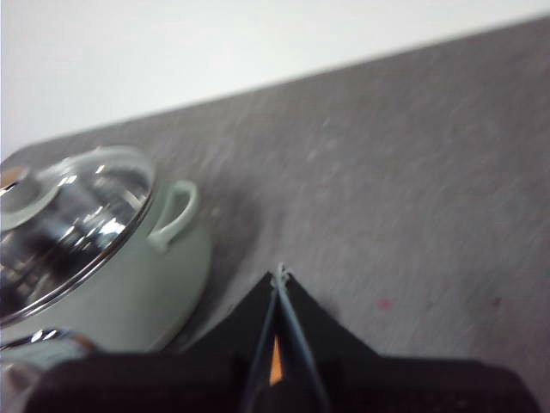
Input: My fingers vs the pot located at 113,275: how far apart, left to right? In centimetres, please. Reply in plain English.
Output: To line the gripper up with the pot located at 113,275, it needs to move 14.0 cm to the left.
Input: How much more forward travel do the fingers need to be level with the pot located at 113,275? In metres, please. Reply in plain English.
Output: Depth-wise, along the approach, the pot located at 113,275 lies in front of the fingers by 0.165 m.
